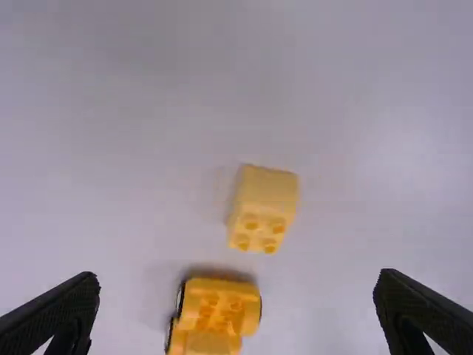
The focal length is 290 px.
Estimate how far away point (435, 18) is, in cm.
12.9
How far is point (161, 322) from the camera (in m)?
0.240
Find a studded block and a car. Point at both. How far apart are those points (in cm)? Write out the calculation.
Studded block: at (263, 208), depth ≈ 15.7 cm
Car: at (218, 307), depth ≈ 19.9 cm
Offset across the image ≈ 7.7 cm
Depth offset = 19.9 - 15.7 = 4.2 cm
Total distance = sqrt(offset across the image^2 + depth offset^2) = sqrt(7.7^2 + 4.2^2) = 8.8 cm
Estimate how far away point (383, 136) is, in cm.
16.0
